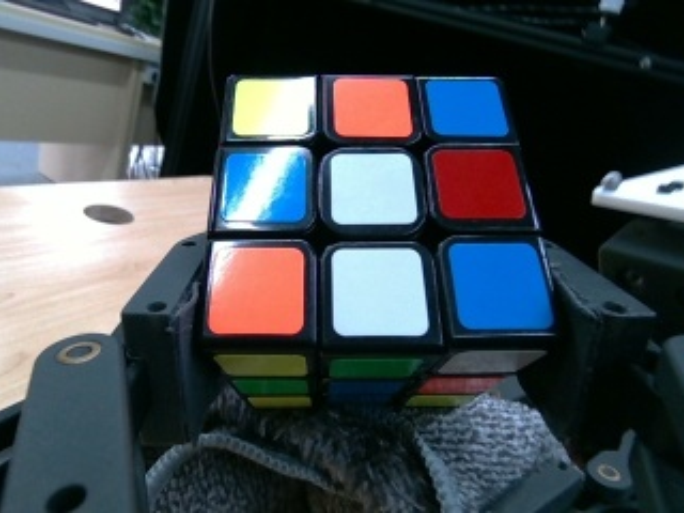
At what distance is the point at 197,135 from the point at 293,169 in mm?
1535

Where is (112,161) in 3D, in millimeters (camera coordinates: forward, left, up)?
(1819, 931, 386)

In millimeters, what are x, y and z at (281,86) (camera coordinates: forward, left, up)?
(101, 13, 37)

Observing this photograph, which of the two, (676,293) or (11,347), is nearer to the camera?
(676,293)

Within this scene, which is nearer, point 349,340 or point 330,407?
point 349,340

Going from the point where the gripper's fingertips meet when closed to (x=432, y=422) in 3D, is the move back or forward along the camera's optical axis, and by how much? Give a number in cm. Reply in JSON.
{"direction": "forward", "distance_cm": 2.6}

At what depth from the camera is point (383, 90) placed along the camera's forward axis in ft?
0.330

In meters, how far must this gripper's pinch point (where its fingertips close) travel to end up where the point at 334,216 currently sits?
0.030

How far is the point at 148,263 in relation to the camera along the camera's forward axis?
0.403 m

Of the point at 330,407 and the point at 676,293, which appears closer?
the point at 330,407

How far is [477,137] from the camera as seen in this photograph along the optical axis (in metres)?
0.097

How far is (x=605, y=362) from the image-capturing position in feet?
0.247

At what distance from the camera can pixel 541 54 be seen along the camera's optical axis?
108.1 centimetres

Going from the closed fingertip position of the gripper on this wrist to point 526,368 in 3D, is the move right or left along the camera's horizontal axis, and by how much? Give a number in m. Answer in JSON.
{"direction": "right", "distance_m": 0.035}

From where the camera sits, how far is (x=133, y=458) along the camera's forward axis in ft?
0.166

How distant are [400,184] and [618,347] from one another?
0.046m

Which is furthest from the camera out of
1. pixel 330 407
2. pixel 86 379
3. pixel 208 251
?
pixel 330 407

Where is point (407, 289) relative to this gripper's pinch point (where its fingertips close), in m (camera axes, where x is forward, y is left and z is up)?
(-0.031, -0.009, 0.002)

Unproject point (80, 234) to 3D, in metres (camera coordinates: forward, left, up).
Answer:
(0.410, 0.240, 0.021)

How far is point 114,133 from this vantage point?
5.851 feet

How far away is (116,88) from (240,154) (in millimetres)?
1925

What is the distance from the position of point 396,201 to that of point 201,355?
47 mm

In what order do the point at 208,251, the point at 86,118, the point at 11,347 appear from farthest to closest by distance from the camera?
the point at 86,118, the point at 11,347, the point at 208,251

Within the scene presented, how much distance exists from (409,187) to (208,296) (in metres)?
0.043

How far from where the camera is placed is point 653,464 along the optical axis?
68mm

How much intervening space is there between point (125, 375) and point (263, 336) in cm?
2.3

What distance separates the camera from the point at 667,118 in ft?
3.330
